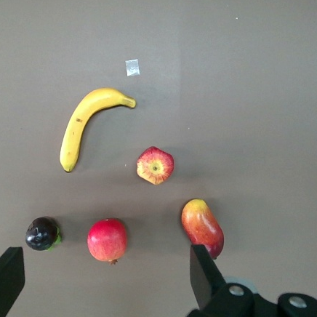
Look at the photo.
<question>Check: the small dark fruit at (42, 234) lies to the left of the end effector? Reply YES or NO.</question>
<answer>YES</answer>
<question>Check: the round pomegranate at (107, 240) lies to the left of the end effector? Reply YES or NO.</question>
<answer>YES</answer>
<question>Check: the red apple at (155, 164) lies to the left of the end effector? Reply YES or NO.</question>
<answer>NO</answer>
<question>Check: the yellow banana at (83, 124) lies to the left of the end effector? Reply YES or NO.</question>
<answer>YES</answer>
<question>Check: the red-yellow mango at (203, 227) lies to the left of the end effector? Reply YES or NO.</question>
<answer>NO</answer>
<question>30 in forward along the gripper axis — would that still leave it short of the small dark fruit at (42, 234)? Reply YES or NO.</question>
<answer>NO</answer>
